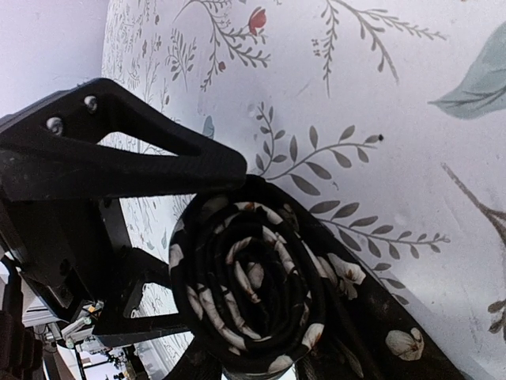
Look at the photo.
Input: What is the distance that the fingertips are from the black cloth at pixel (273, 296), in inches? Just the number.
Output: 1.3
